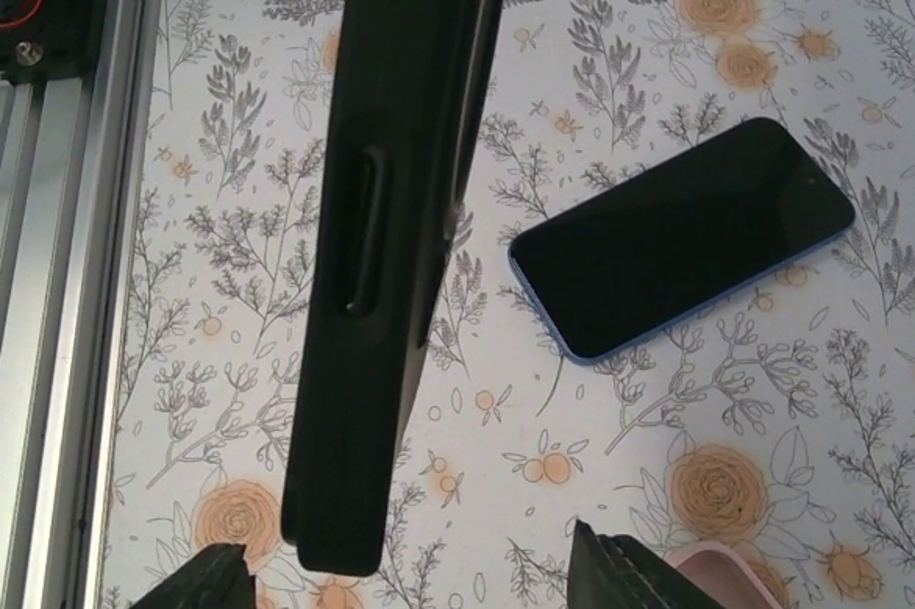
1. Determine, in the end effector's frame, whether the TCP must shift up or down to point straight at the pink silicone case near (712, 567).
Down
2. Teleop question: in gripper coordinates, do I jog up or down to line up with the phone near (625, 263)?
Down
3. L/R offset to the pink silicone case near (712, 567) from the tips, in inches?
4 in to the right
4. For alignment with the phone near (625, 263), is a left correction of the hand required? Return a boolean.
False
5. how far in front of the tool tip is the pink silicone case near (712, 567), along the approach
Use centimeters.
13 cm
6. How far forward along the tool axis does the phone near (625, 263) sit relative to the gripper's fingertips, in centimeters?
22 cm
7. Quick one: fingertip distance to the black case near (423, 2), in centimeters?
7 cm
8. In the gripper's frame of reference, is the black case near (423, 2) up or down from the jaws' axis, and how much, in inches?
3 in up
